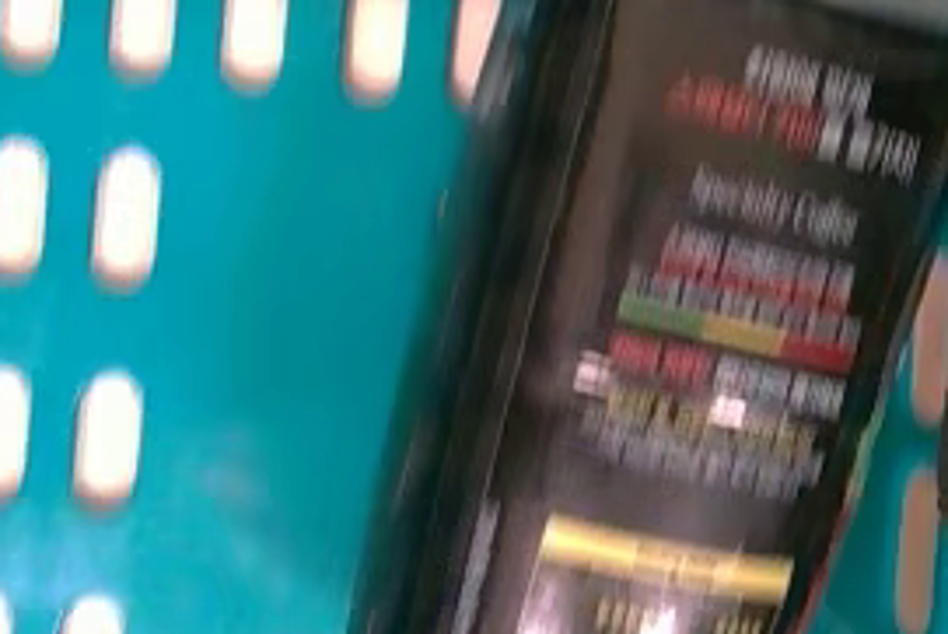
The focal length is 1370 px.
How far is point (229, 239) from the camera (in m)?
0.230
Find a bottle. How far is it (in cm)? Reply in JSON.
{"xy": [725, 103], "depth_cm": 17.2}
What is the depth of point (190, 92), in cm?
22.8
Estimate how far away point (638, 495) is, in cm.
17.3
